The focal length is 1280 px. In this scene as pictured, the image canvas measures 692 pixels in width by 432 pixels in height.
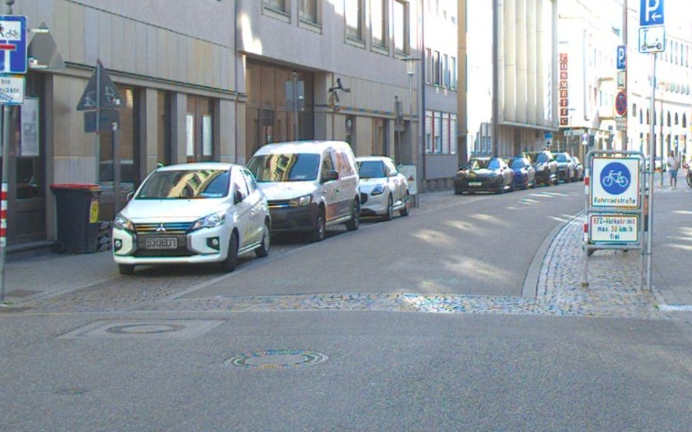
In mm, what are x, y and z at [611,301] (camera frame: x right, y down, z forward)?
(2953, 913, 14066)

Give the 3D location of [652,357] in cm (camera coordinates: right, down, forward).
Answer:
(237, 106, 980)

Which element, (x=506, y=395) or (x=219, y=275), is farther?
(x=219, y=275)

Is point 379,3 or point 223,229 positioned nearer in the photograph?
point 223,229

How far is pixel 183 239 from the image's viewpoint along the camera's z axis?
17639mm

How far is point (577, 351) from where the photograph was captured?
32.7ft

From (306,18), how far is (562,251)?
17893 mm

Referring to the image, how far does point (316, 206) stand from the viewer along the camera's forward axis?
2343 cm

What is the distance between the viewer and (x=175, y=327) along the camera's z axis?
11.8 meters

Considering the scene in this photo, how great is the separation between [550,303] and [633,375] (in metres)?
4.58

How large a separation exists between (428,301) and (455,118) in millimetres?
43531

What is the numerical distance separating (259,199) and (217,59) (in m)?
9.81

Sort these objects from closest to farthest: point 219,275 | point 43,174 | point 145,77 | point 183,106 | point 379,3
point 219,275, point 43,174, point 145,77, point 183,106, point 379,3

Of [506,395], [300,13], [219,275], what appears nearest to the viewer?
[506,395]

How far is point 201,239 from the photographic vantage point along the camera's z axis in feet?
58.7

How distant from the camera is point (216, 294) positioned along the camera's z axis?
1516cm

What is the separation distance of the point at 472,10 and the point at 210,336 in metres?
51.0

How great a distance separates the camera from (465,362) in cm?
944

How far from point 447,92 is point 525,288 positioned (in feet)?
133

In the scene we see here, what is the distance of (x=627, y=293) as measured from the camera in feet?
48.7

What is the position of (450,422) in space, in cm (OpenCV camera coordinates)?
(61, 116, 756)

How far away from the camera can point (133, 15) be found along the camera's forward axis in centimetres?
2425

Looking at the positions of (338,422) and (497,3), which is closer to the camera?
(338,422)
